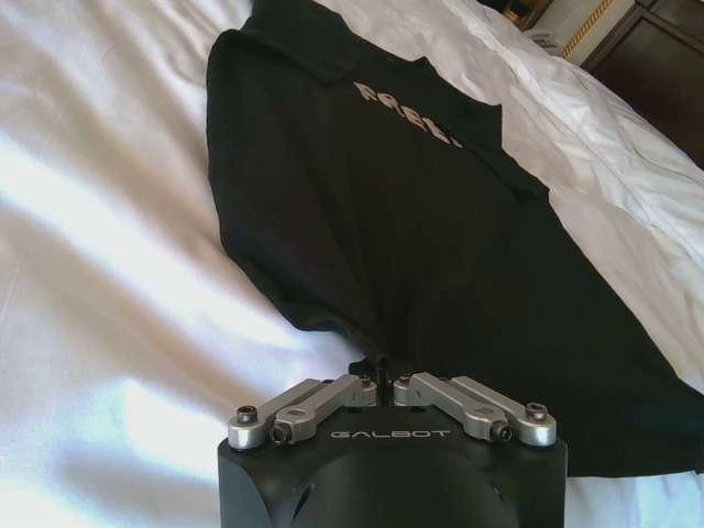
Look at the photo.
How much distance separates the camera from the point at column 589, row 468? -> 31.2 cm
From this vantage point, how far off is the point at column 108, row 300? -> 19.8 cm
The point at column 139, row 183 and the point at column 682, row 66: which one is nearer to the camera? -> the point at column 139, row 183
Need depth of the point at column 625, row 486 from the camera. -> 35.2 cm
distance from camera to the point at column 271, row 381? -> 22.0 cm
